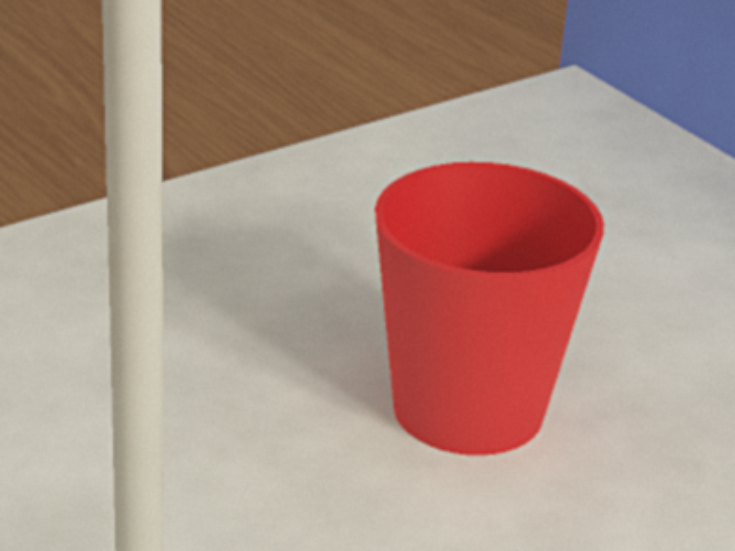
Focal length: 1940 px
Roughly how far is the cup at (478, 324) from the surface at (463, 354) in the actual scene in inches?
0.7
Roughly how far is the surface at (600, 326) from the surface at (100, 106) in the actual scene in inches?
84.1
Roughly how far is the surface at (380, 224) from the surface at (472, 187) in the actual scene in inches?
2.5
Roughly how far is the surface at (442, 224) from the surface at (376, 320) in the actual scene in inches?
3.0
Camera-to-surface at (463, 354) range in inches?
29.0
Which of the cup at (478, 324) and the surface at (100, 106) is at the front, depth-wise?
cup at (478, 324)
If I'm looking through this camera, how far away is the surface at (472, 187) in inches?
31.0
